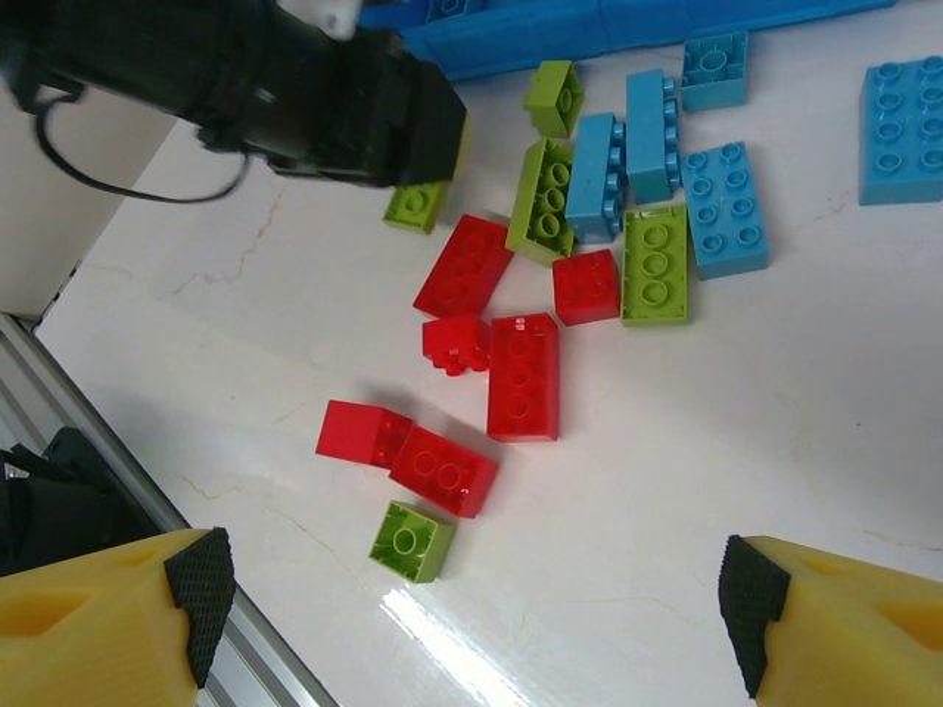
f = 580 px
The light blue lego @ [725, 217] should sit in the middle of the final image. Adding canvas is not allowed, only trimming: which side, left or right?
Answer: left
Should I tell a person facing the camera to turn to their right from the light blue lego @ [725, 217] to find the red lego @ [525, 342]?
Answer: yes
